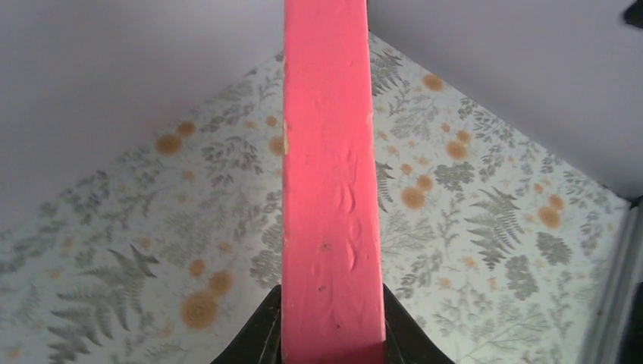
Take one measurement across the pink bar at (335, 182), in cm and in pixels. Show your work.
True size ≈ 1.9 cm
Endpoints: (283, 182), (375, 182)
Apparent size = 375 - 283 = 92 px
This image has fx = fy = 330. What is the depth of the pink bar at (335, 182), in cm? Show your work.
Depth = focal length · true size / apparent size = 330 · 1.9 / 92 = 6.8 cm
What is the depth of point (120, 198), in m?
0.474
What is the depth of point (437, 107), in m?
0.664
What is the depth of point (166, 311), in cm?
41.4
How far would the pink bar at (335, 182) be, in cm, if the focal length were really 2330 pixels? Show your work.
Depth = focal length · true size / apparent size = 2330 · 1.9 / 92 = 48.1 cm
